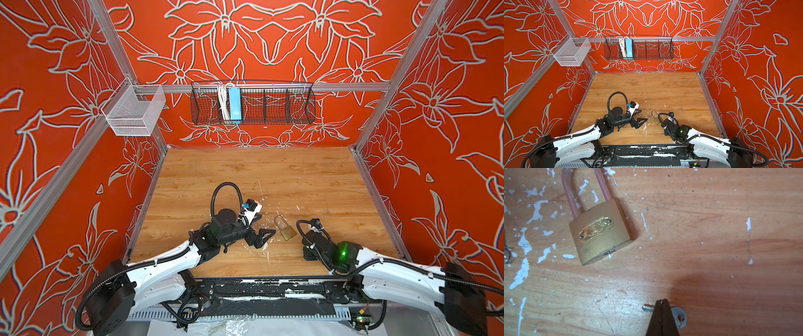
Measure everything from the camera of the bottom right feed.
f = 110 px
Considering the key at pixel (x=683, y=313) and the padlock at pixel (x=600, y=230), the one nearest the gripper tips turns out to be the key.
